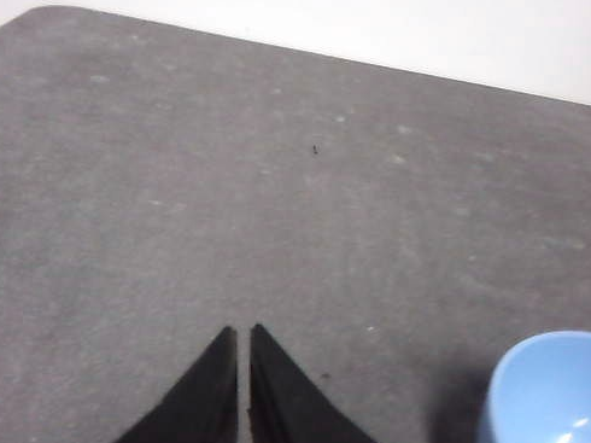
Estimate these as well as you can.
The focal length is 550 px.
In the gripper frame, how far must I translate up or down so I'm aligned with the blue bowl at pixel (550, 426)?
down: 11.0 centimeters
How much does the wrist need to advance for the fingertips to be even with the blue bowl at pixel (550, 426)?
9.7 centimeters
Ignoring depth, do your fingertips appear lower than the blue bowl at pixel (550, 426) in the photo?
no
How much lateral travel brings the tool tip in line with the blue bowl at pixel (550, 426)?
right: 13.9 centimeters
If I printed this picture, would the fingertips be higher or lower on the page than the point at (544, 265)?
lower
